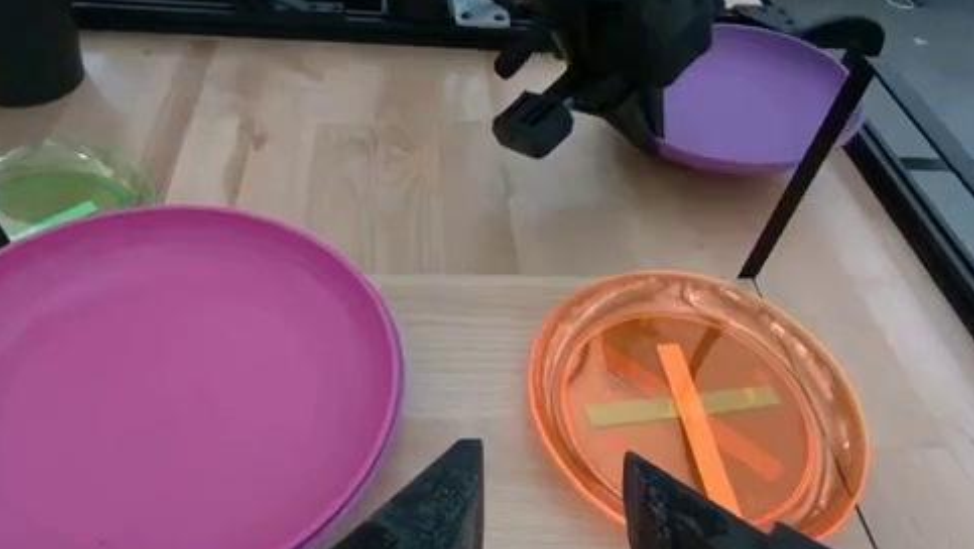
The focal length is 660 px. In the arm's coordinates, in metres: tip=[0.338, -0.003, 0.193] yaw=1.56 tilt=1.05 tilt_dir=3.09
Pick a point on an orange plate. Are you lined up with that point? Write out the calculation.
Orange plate: pixel (700, 396)
Where the gripper would land if it went straight down: below the image
Offset right in the image ≈ 0.105 m
Offset up in the image ≈ 0.126 m
Image right, in the arm's axes = (cos(yaw), sin(yaw)) = (cos(1.56), sin(1.56)) = (0.011, 1.000)
Image up, in the arm's axes = (-sin(yaw), cos(yaw)) = (-1.000, 0.011)
Move = offset right × image right + offset up × image up = 0.105 × (0.011, 1.000) + 0.126 × (-1.000, 0.011) = (-0.125, 0.106) m
Target = tip + move = (0.338, -0.003) + (-0.125, 0.106) = (0.213, 0.103) m
Length of the move = √((-0.125)² + 0.106²) = 0.164 m
Lined up (within 0.02 m)? 0.164 ≥ 0.02, so no
